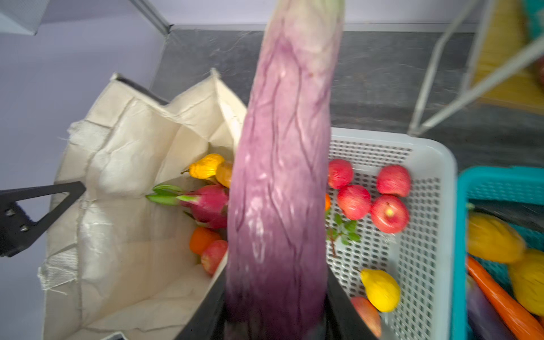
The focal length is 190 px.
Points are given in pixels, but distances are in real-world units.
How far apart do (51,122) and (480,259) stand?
3.165 feet

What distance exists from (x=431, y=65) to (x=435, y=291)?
0.401 m

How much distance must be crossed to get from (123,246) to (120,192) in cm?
8.2

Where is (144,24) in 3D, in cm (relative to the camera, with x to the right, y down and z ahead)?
(-43.3, -43.2, 62.9)

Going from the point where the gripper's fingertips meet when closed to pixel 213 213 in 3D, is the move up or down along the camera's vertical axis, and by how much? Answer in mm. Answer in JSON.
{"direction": "down", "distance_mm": 41}

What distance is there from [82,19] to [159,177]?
473 mm

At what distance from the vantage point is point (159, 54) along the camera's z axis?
681 millimetres

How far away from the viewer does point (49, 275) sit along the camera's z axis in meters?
0.232

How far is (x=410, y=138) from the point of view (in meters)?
0.296

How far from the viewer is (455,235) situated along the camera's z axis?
0.851 feet

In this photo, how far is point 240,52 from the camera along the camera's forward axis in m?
0.549

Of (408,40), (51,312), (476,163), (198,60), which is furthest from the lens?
(198,60)

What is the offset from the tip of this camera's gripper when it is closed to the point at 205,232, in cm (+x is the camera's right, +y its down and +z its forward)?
(-14.8, 8.9, 31.8)

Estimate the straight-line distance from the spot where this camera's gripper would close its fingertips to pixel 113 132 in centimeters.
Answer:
30.4

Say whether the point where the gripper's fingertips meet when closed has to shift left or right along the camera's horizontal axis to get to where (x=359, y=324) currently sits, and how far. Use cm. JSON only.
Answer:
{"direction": "right", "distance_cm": 2.3}

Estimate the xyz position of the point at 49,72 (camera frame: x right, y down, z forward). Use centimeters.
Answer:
(-54.9, -20.6, 46.3)

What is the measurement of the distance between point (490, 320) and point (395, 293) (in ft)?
0.431

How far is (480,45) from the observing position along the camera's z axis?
242 millimetres

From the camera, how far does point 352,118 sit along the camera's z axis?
429mm

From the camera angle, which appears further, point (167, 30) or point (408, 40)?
point (167, 30)

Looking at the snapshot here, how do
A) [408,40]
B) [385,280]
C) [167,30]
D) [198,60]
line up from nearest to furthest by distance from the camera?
[385,280] → [408,40] → [198,60] → [167,30]

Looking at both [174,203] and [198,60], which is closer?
[174,203]

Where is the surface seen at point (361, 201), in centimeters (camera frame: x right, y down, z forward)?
(15.1, 6.2, 33.4)

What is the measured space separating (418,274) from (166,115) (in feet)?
1.429

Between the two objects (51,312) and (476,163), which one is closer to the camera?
(51,312)

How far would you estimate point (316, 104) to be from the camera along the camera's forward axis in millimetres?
50

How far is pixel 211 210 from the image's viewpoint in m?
0.378
